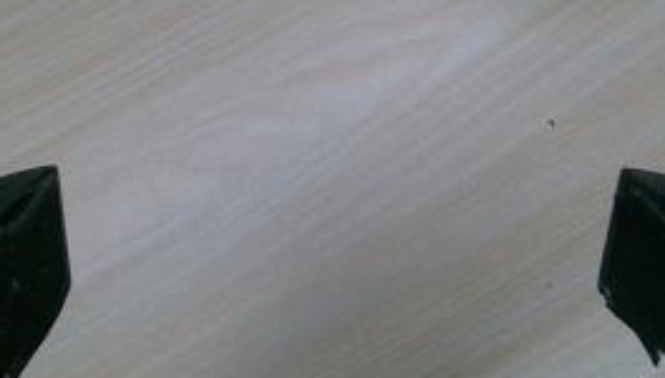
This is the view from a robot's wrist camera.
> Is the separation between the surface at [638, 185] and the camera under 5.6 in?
yes
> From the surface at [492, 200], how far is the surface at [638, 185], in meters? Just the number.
0.118
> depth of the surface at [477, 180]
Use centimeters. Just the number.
20.3
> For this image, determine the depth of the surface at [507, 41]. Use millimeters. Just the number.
220
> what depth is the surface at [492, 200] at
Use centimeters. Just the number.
20.1
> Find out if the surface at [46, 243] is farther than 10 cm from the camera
no
